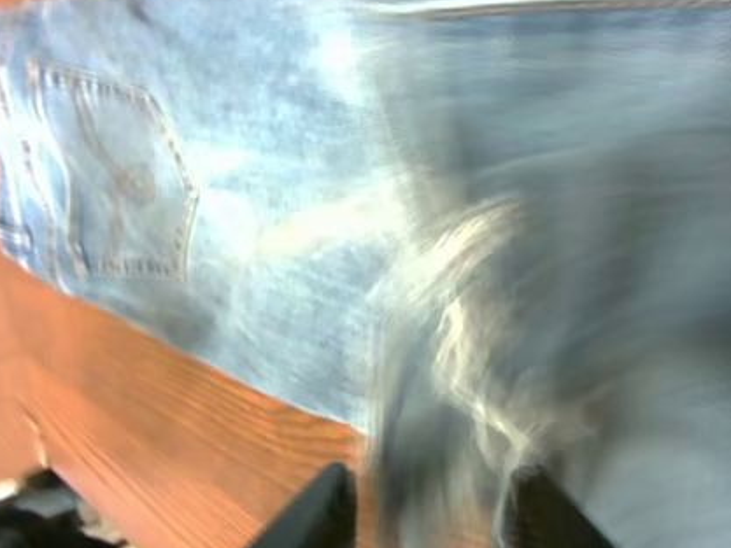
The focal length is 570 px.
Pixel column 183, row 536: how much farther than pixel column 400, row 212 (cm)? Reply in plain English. Pixel column 183, row 536 is farther by 23.7 cm.
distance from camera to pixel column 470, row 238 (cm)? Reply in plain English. Pixel column 470, row 238 sits about 21.4 cm away.
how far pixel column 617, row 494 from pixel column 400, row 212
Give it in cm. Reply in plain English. About 13.7 cm apart.
